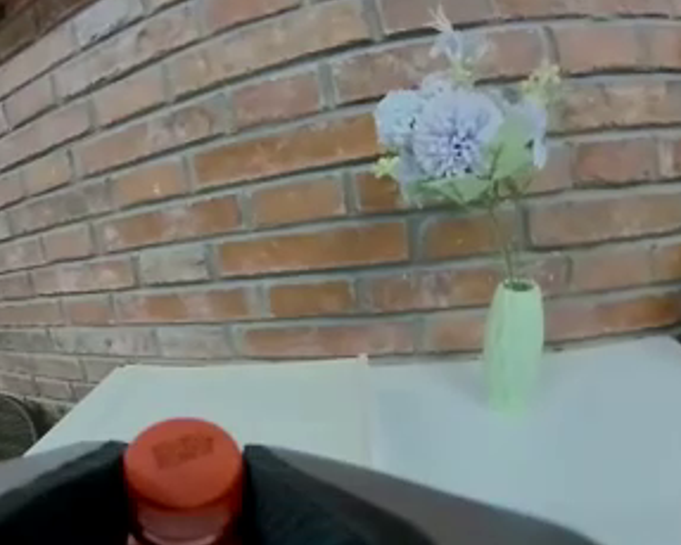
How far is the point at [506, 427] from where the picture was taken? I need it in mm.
approx. 360 mm
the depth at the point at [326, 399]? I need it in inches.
approx. 12.0 in
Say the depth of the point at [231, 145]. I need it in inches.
approx. 15.5 in
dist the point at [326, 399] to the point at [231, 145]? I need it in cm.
approx. 29.5 cm
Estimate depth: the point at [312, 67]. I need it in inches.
approx. 14.5 in
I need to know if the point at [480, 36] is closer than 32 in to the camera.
yes
